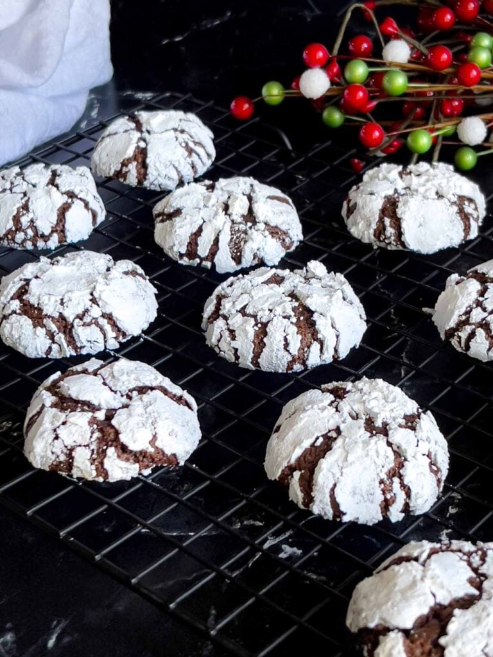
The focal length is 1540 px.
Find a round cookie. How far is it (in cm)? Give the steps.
Position in the image: (358, 452)
Edges: (269, 440), (447, 466)
Apparent size = √((447 - 269)² + (466 - 440)²) = 180 px
Physical size ≈ 5.1 cm
Distance from the camera = focal length × physical size / apparent size = 1540 × 5.1 / 180 = 43.6 cm
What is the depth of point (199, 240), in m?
0.54
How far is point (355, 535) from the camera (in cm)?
43.1
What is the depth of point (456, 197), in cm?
54.4
